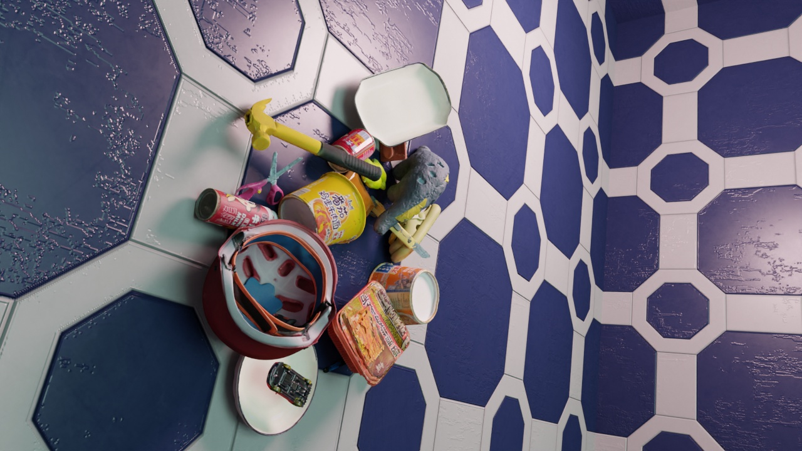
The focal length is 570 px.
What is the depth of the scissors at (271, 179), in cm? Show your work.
Opposite edges: (235, 194), (302, 157)
True size across the view ~ 13.2 cm
Size in pixels = sqrt((302 - 235)**2 + (194 - 157)**2) = 77 px
Distance = focal length * true size / size in pixels = 570 * 13.2 / 77 = 97.7 cm
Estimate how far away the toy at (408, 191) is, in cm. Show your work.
Opposite edges: (374, 225), (448, 166)
True size across the view ~ 21.6 cm
Size in pixels = sqrt((448 - 374)**2 + (225 - 166)**2) = 95 px
Distance = focal length * true size / size in pixels = 570 * 21.6 / 95 = 129.6 cm
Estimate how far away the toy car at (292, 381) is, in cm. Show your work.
Opposite edges: (269, 370), (308, 396)
True size across the view ~ 8.0 cm
Size in pixels = sqrt((308 - 269)**2 + (396 - 370)**2) = 47 px
Distance = focal length * true size / size in pixels = 570 * 8.0 / 47 = 97.0 cm
